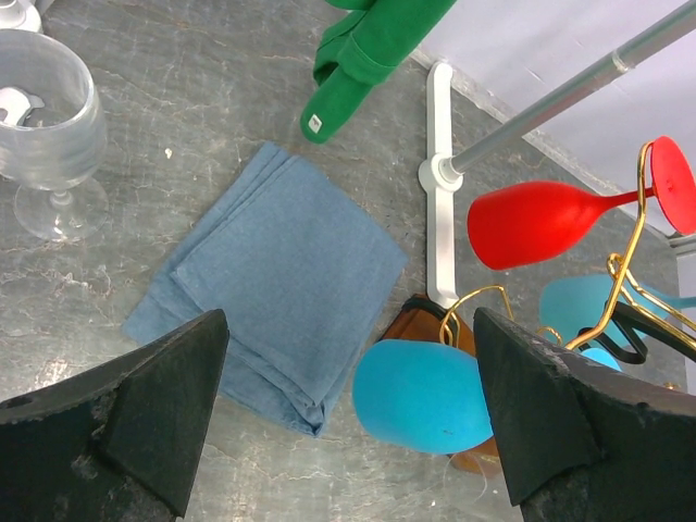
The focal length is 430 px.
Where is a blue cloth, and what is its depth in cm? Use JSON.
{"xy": [300, 269], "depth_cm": 43.7}
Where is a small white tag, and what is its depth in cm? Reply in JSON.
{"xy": [315, 124], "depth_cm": 38.8}
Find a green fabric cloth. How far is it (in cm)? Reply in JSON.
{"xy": [361, 49], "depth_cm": 31.2}
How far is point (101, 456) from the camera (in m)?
0.075
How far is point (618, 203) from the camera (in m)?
0.340
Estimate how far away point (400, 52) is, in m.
0.302
